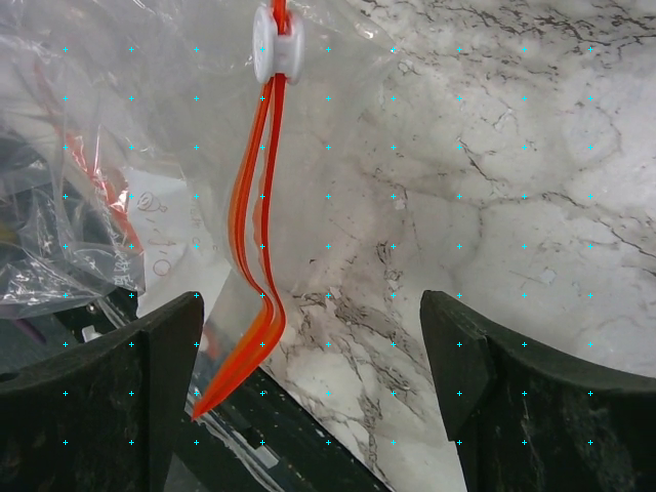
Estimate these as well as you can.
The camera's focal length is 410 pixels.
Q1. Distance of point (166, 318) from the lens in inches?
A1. I'd estimate 4.5 inches.

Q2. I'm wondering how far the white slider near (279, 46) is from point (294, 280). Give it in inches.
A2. The distance is about 7.4 inches.

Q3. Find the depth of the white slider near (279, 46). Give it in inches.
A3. I'd say 3.4 inches.

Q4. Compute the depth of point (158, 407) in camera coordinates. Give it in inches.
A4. Looks like 4.2 inches.

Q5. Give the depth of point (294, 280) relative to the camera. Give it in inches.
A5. Approximately 10.3 inches.

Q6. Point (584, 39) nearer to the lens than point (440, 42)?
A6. yes

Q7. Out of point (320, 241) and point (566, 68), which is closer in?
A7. Point (566, 68), by the look of it.

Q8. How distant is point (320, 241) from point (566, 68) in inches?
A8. Roughly 6.1 inches in a straight line.

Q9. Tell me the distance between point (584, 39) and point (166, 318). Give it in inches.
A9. Just about 8.0 inches.

